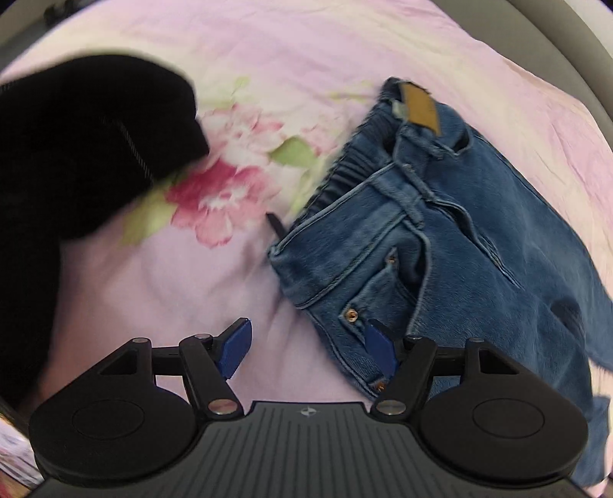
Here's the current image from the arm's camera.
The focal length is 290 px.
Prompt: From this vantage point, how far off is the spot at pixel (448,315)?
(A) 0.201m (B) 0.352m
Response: A

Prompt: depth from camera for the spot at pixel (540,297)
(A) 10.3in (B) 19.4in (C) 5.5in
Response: A

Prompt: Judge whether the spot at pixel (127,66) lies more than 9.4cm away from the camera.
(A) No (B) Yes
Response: B

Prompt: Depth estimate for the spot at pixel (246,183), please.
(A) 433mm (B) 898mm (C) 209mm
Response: C

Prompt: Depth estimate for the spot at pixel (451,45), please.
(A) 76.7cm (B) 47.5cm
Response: B

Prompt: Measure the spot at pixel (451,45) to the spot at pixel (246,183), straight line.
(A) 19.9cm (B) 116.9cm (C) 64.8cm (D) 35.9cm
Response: C

